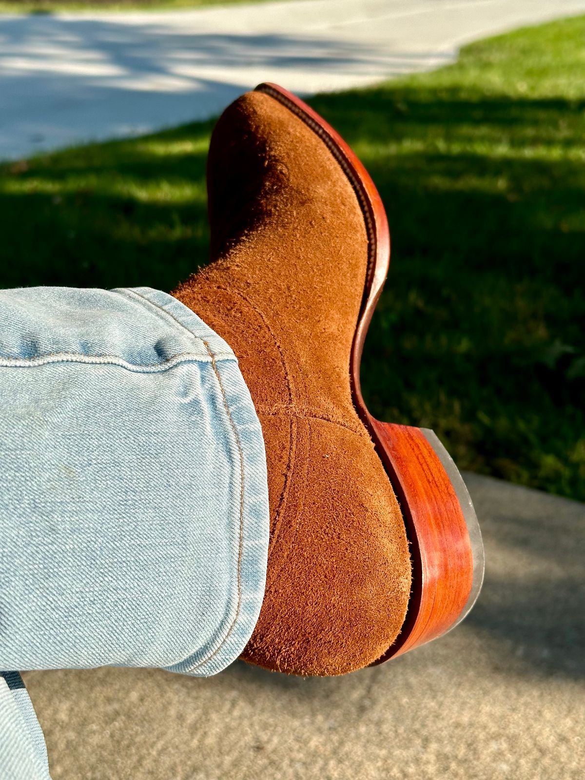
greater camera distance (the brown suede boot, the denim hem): The brown suede boot
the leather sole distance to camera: 0.589 metres
